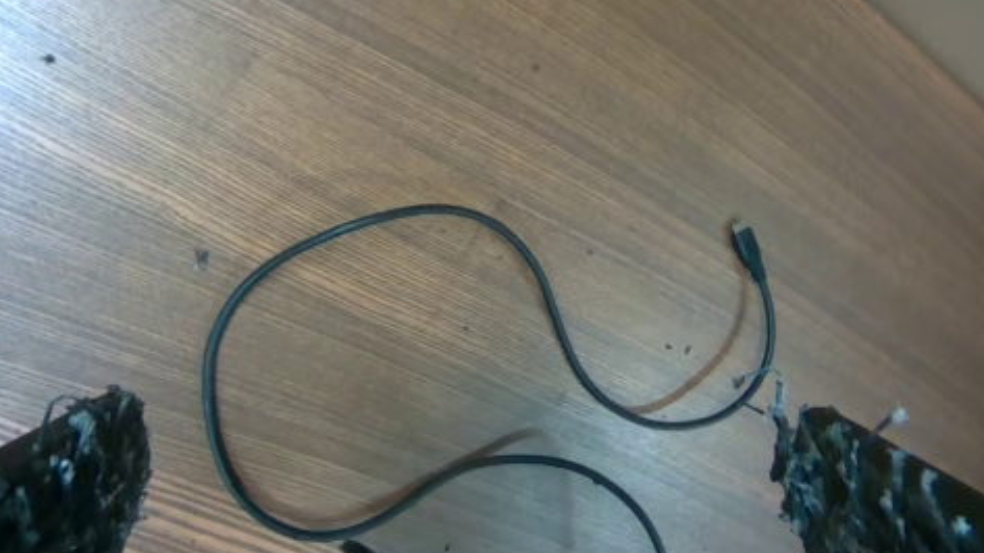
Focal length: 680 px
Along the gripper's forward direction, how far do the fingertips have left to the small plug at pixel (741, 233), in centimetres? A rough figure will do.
~35 centimetres
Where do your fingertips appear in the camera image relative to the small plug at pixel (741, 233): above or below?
below
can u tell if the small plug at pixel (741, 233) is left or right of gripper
right
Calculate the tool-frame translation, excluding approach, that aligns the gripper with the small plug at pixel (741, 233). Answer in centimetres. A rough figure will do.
right by 19 centimetres, down by 17 centimetres
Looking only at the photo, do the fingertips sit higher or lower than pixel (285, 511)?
higher
